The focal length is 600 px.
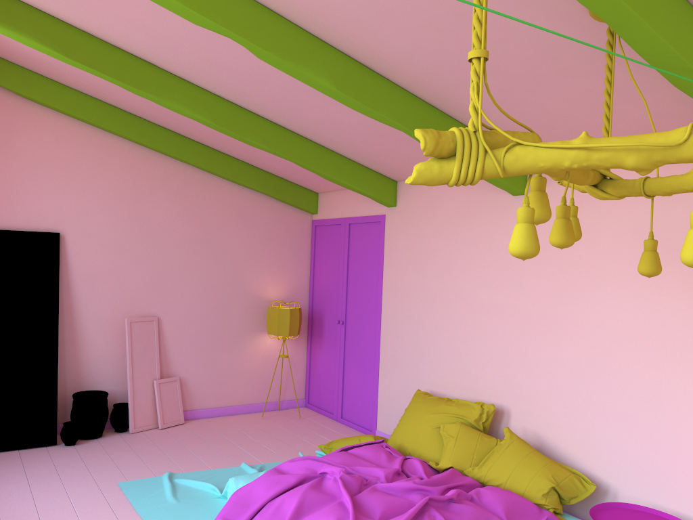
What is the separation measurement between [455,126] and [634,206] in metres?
1.45

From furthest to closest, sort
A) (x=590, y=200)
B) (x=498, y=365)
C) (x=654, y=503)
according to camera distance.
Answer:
(x=498, y=365), (x=590, y=200), (x=654, y=503)

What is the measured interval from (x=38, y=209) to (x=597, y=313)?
5.61m

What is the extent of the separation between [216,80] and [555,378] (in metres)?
3.79

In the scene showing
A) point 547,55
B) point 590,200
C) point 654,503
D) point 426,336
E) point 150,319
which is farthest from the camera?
point 150,319

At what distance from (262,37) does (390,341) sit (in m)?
3.84

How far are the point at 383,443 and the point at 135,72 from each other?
3.89 metres

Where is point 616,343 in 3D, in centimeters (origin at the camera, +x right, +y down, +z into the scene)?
(199, 57, 443)

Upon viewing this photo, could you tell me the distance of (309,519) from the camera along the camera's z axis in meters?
3.86

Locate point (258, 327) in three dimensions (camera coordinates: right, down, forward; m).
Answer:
(-1.15, 0.79, 7.87)

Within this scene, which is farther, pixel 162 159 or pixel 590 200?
pixel 162 159

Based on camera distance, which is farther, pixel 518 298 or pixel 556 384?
pixel 518 298

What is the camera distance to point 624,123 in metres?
4.07

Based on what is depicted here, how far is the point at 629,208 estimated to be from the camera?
4374 mm

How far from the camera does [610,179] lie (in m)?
2.91

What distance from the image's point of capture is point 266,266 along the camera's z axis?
790cm

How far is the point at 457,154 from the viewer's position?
199 centimetres

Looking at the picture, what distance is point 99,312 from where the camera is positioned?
6.78 metres

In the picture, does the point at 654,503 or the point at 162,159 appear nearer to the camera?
the point at 654,503

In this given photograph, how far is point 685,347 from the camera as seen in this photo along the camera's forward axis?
4011 millimetres

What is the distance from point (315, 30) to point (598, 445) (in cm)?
363

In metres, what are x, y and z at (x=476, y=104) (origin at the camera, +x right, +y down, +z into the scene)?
(0.44, -0.55, 2.02)

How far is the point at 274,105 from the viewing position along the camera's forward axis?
17.7 ft
